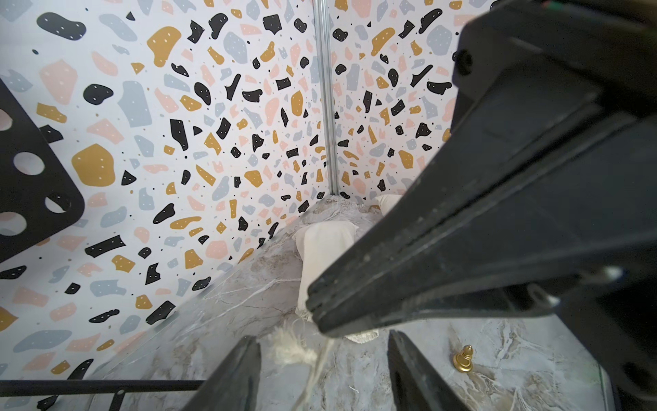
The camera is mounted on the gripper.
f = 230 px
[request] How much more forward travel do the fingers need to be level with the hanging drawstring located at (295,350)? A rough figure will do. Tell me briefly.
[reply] Approx. 218 millimeters.
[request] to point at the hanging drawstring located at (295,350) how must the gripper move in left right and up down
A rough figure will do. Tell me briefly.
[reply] Move 56 millimeters to the left and 328 millimeters down.
